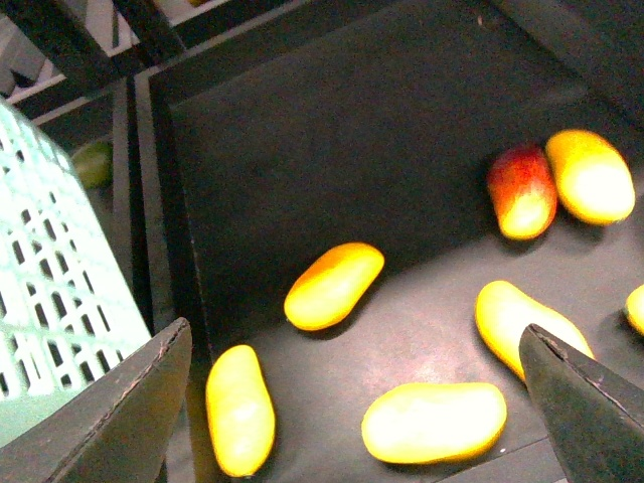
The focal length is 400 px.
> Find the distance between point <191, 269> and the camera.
Point <191, 269> is at a depth of 0.520 metres.
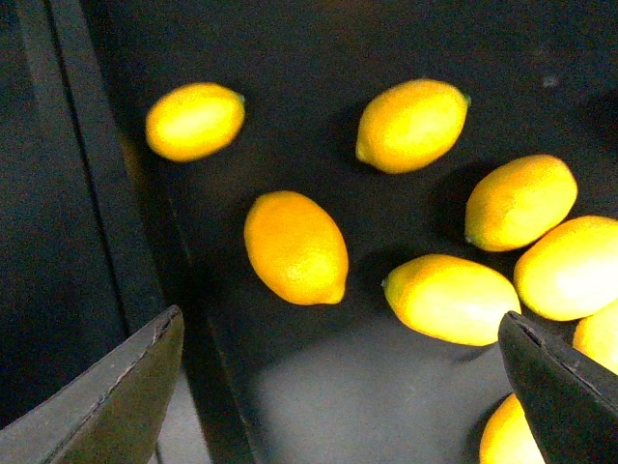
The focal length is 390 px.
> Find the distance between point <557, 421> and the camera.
Point <557, 421> is at a depth of 0.080 metres.
